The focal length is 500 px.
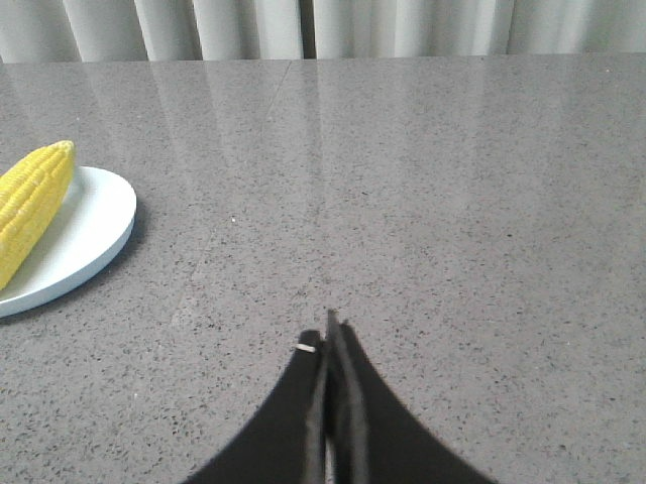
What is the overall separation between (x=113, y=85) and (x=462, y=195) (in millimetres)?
505

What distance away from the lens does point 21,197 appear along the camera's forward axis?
0.377m

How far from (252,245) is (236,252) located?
14mm

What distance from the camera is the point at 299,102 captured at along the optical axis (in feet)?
2.004

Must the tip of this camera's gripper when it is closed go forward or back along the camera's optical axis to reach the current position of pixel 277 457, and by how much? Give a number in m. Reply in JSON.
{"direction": "back", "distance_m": 0.050}

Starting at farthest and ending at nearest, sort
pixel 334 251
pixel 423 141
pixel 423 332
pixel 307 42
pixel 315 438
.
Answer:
1. pixel 307 42
2. pixel 423 141
3. pixel 334 251
4. pixel 423 332
5. pixel 315 438

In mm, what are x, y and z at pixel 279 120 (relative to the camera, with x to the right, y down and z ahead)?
(-47, -127, 574)

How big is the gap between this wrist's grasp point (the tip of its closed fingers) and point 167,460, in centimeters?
18.3

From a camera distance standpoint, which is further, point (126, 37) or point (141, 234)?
point (126, 37)

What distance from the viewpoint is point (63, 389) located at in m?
0.293

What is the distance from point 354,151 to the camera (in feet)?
1.660

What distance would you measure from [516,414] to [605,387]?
0.055 metres

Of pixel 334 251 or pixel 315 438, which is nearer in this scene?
pixel 315 438

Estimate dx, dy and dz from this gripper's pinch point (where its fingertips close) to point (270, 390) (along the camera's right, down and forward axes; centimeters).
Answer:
(-3.2, 6.0, 17.0)

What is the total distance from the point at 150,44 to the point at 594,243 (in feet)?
2.168

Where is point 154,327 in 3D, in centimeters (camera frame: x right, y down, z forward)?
(-10.9, 6.4, 32.9)

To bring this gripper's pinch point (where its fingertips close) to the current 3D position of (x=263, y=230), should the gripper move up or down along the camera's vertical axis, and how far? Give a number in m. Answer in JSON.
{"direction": "up", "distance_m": 0.032}

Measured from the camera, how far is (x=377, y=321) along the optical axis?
0.324m

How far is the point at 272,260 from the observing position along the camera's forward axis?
37.6 centimetres

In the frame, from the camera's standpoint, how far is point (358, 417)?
0.250 feet

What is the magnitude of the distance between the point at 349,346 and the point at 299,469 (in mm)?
40

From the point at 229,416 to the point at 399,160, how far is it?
0.301m

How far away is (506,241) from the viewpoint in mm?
381

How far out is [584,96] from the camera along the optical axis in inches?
22.93

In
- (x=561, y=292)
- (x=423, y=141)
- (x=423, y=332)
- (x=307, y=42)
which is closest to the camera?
(x=423, y=332)

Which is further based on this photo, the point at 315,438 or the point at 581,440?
the point at 581,440

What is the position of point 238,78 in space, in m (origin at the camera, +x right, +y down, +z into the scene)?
(-0.112, -0.209, 0.686)
